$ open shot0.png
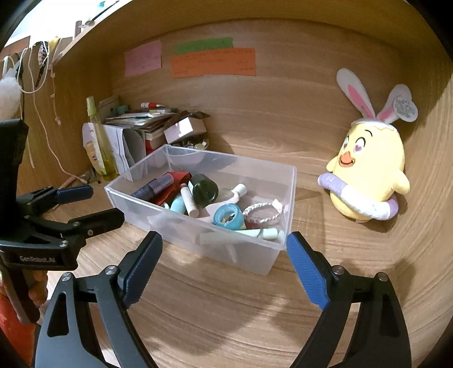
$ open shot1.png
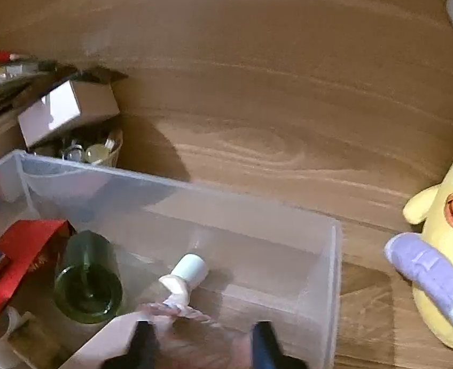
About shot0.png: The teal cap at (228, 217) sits 24.8 centimeters from the camera.
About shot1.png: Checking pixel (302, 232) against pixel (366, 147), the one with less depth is pixel (302, 232).
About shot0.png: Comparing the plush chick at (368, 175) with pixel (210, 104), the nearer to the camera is the plush chick at (368, 175).
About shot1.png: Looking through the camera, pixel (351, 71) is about 25.6 centimeters away.
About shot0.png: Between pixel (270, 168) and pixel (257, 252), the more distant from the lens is pixel (270, 168).
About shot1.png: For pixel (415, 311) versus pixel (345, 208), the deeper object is pixel (345, 208).
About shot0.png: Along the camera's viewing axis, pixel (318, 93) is 27.6 centimeters out.
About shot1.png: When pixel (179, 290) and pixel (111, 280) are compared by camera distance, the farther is pixel (179, 290).
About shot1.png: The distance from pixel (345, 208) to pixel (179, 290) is 19.3 centimeters.
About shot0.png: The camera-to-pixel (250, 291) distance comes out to 18.0 centimeters.
